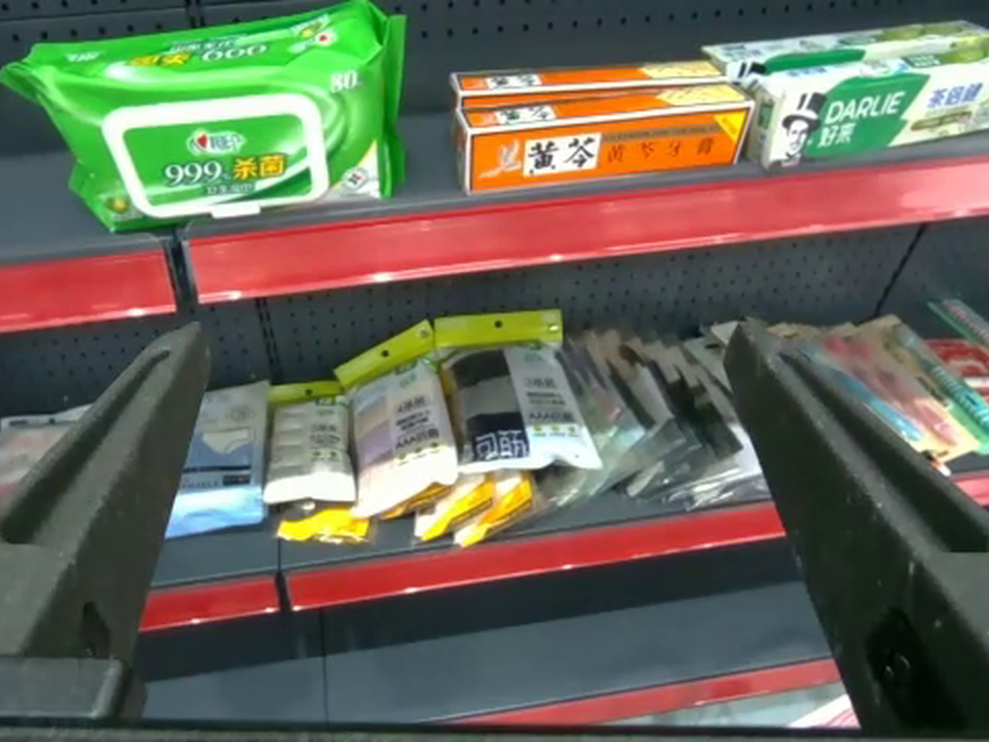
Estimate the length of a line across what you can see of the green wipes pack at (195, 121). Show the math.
Actual size ~ 18.6 cm
Endpoints: (67, 138), (397, 95)
Size in the image = sqrt((397 - 67)**2 + (138 - 95)**2) = 333 px
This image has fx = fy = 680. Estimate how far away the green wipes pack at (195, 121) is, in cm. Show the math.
Depth = focal length * actual size / size in the image = 680 * 18.6 / 333 = 38.0 cm
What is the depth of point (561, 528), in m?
0.70
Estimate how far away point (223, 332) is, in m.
0.81
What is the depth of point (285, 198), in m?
0.41
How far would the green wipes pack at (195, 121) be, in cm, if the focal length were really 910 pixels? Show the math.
Depth = focal length * actual size / size in the image = 910 * 18.6 / 333 = 50.8 cm
